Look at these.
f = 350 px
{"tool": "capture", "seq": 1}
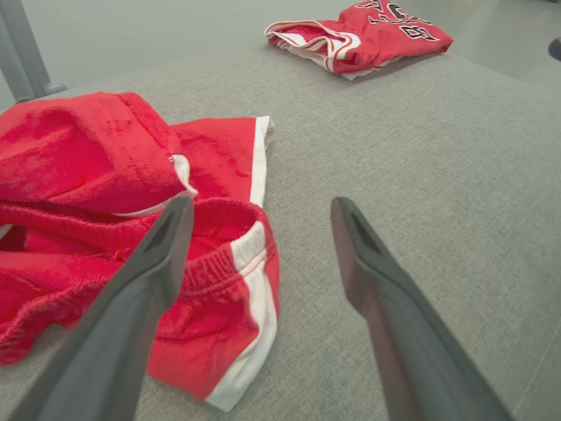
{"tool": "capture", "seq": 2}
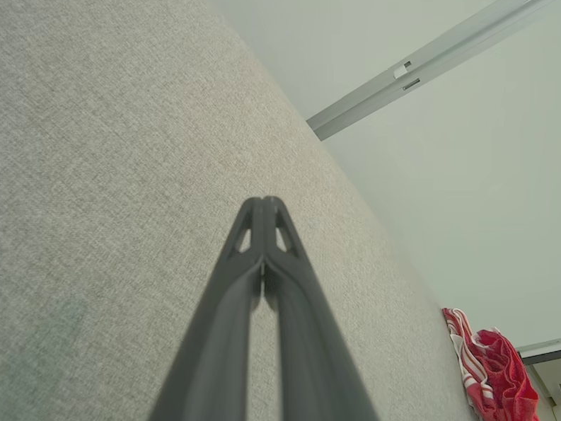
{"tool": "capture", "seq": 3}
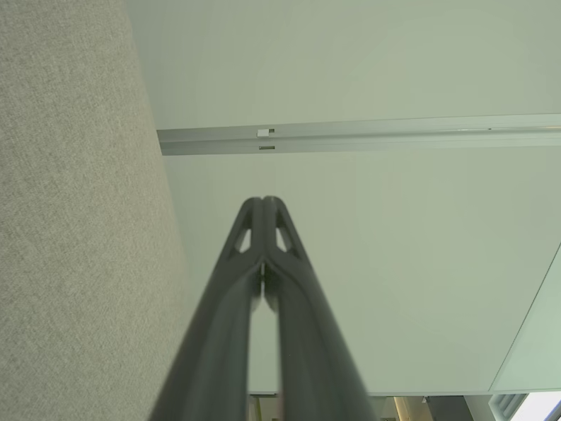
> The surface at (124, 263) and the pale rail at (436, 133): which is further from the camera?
The pale rail at (436, 133) is further.
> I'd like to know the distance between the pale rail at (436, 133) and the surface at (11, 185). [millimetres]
Looks like 717mm.
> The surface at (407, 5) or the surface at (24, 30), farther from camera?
The surface at (407, 5) is the more distant one.
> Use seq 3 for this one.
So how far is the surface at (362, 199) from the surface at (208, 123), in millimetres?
376mm
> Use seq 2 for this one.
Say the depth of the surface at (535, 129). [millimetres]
The surface at (535, 129) sits about 704mm away.
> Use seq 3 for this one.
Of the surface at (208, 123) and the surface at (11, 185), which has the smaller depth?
Pretty sure it's the surface at (11, 185).
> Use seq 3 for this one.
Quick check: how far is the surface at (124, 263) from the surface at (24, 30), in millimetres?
Close to 190mm.
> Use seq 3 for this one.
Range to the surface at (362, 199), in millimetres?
I'd estimate 791mm.
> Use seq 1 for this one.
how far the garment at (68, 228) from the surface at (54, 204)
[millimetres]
About 15mm apart.
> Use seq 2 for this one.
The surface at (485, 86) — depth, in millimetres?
I'd say 670mm.
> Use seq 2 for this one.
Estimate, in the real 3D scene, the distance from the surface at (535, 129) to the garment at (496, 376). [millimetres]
About 495mm apart.
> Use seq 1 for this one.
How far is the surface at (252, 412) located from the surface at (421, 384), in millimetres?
Close to 123mm.
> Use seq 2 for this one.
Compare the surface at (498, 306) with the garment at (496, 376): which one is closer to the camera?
The garment at (496, 376) is closer.
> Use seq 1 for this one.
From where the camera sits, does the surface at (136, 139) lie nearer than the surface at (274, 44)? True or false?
true
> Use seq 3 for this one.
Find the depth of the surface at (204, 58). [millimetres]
614mm, roughly.
